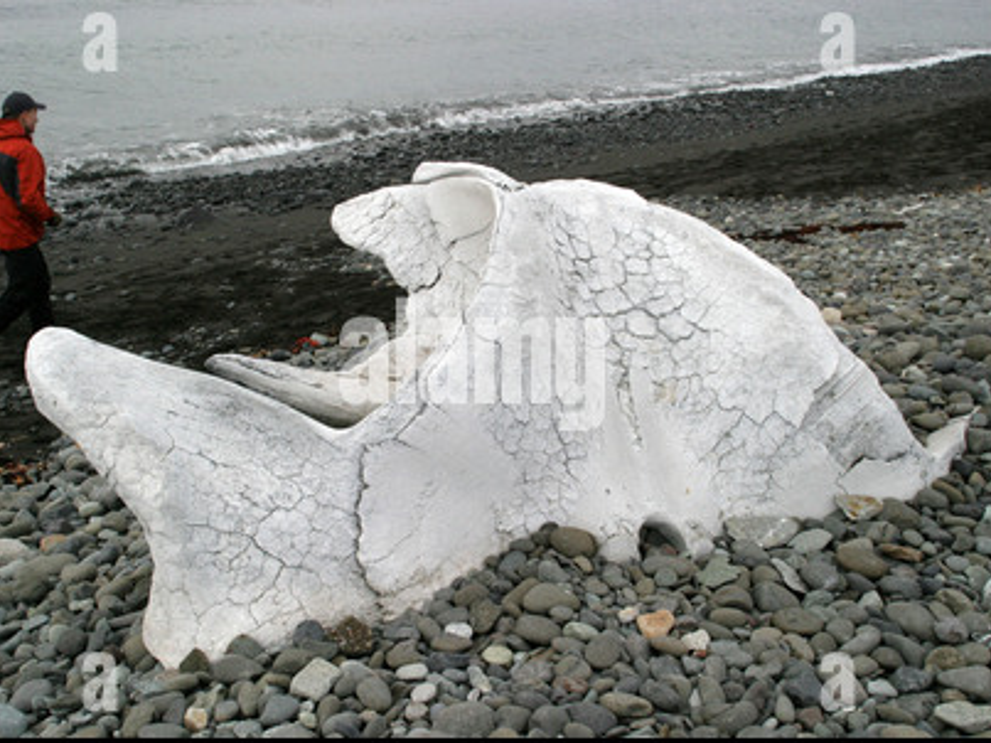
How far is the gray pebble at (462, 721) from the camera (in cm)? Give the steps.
Edge pixels: (431, 719), (494, 719)
Physical size ≈ 20.4 cm
Size in pixels = 494 − 431 = 63 px
Focal length ≈ 890 px
Distance from the camera = focal length × physical size ÷ size in pixels = 890 × 20.4 ÷ 63 = 288.2 cm
